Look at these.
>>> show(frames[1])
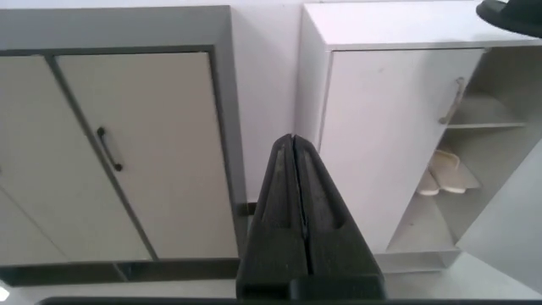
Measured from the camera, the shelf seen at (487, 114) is 57.4cm away.
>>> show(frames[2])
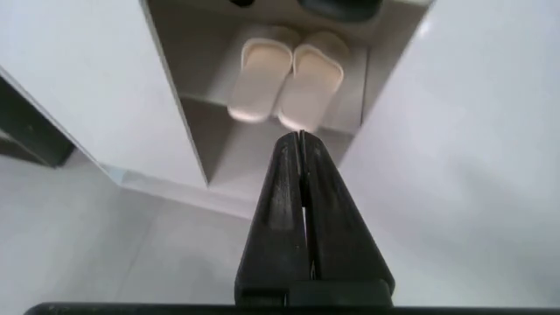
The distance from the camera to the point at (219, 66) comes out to 50.9cm.
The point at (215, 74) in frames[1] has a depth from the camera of 39.7cm.
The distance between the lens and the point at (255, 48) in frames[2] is 49.6cm.
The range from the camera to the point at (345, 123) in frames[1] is 46.3cm.
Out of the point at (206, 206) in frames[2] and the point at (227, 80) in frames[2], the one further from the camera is the point at (206, 206) in frames[2].
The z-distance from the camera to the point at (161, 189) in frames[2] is 75.9cm.
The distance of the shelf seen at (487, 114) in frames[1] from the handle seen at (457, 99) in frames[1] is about 20.7cm.
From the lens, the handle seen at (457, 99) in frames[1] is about 43.7cm away.
